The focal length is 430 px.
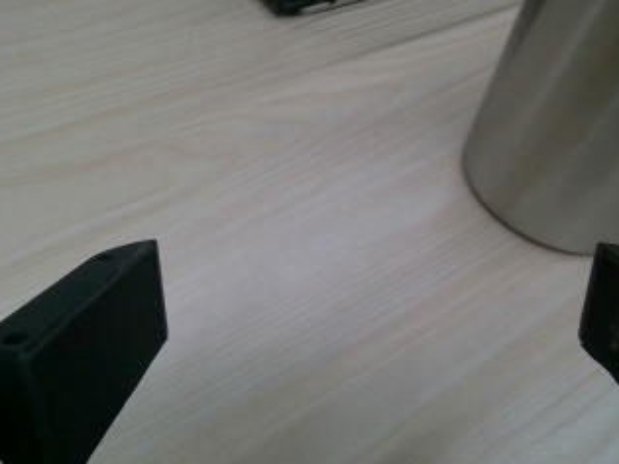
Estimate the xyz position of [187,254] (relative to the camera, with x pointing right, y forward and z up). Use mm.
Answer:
(-45, 162, -8)

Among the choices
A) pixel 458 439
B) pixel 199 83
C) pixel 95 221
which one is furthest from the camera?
pixel 199 83

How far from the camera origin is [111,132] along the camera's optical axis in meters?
0.199

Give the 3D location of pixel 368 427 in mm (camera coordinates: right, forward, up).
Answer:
(18, 127, -59)

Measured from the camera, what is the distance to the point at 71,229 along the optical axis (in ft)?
0.554

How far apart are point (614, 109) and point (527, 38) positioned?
3.6 centimetres

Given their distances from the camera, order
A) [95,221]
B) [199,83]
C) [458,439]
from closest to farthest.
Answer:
[458,439] → [95,221] → [199,83]

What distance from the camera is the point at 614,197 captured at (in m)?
0.135

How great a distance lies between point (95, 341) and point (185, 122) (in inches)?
5.96

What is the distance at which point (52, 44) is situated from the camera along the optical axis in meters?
0.239

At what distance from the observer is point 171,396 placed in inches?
5.25

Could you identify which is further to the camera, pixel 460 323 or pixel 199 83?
pixel 199 83

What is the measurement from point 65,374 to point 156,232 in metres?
0.109

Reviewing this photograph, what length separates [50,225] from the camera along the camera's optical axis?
0.557 feet

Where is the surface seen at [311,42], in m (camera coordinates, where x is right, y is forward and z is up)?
(0.001, 0.243, 0.108)

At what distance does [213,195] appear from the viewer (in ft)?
0.585

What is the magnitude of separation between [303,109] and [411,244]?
0.090 m

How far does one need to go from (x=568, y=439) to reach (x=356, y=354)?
6.9 cm

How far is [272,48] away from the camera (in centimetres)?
23.9

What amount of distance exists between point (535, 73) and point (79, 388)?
14.7 cm

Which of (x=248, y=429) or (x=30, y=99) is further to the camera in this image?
(x=30, y=99)

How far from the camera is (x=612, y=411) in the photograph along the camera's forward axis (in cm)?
12.8
